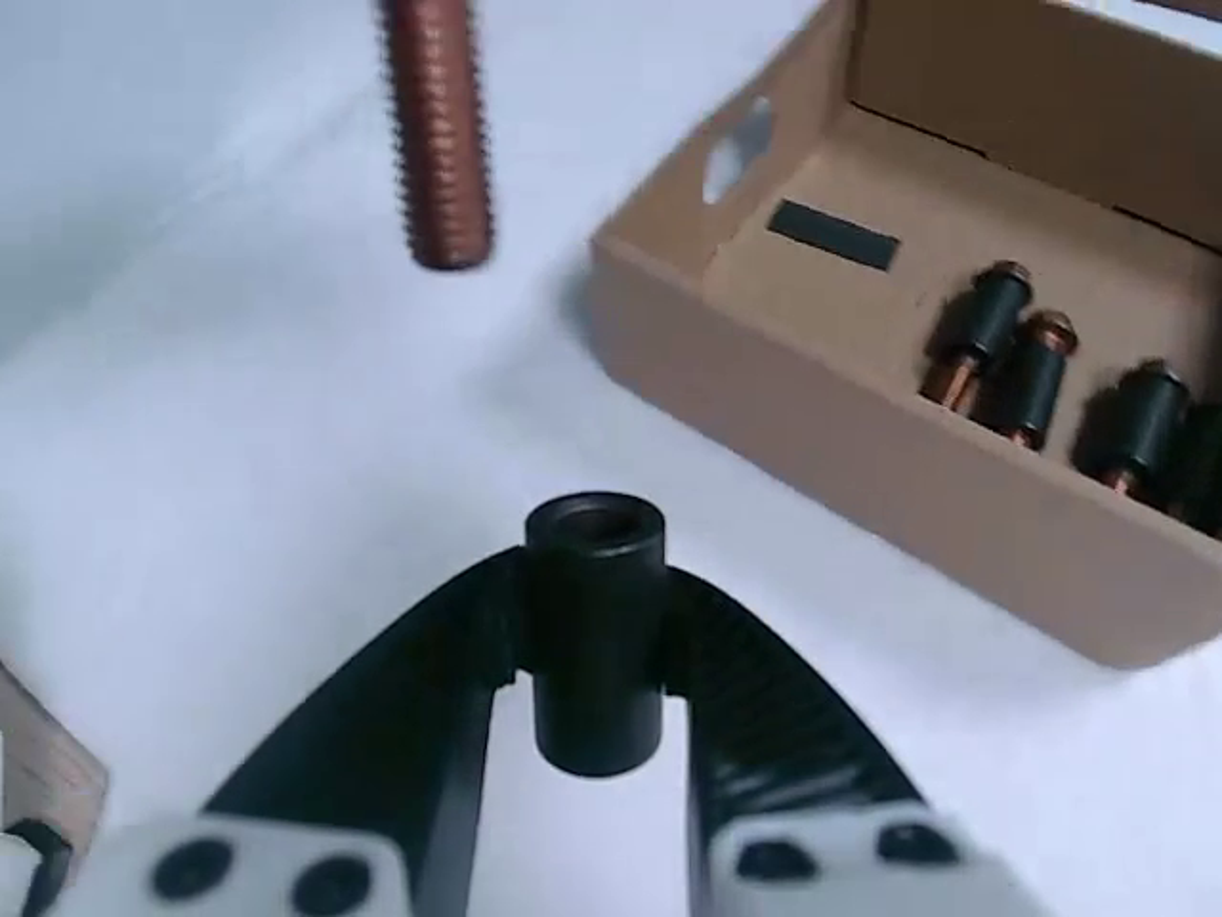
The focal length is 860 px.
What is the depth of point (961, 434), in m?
0.21
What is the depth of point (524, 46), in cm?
40.0
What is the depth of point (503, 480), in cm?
28.0
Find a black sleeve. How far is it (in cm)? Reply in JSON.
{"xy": [594, 669], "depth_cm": 12.8}
